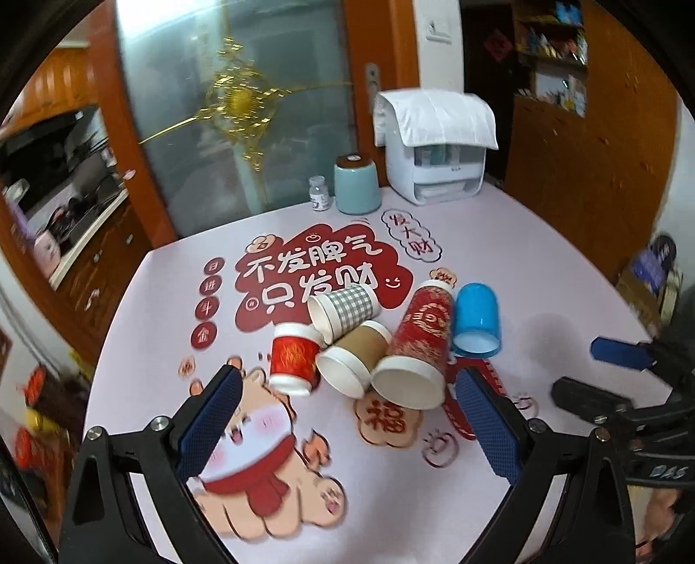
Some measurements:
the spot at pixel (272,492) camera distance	9.6 in
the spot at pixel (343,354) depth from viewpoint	11.8 in
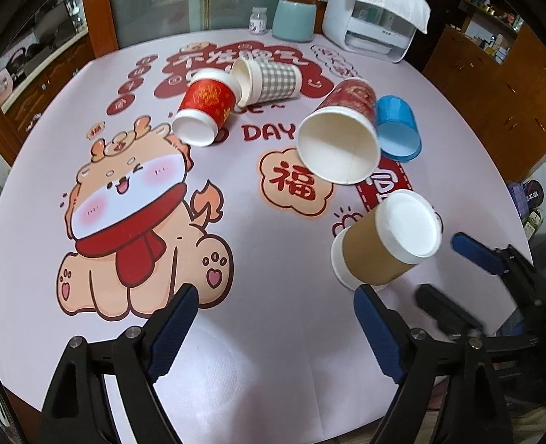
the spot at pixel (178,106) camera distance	11.2 in
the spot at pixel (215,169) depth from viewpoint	9.3 in
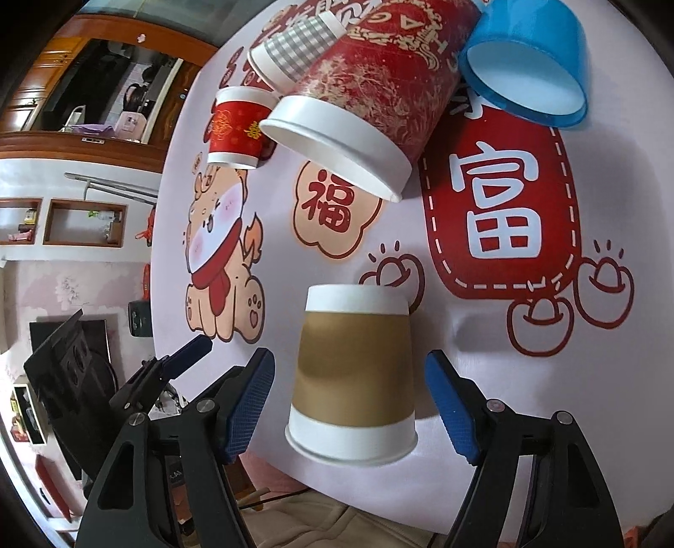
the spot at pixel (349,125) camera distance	3.4 in
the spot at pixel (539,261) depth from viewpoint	4.3 in
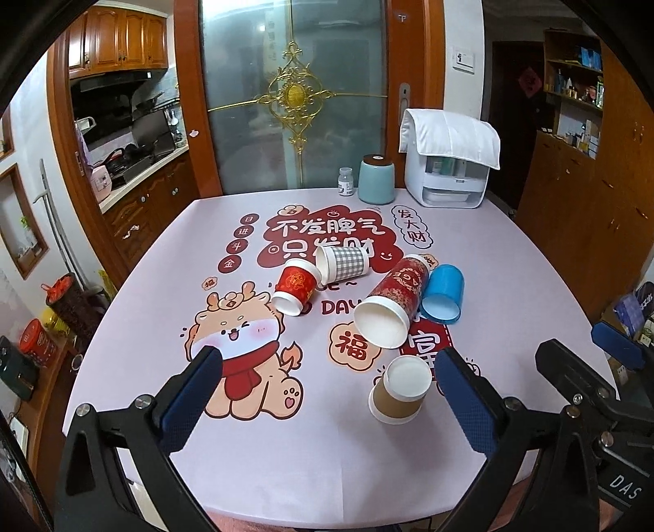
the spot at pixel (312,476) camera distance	9.3 in
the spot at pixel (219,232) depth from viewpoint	25.4 in
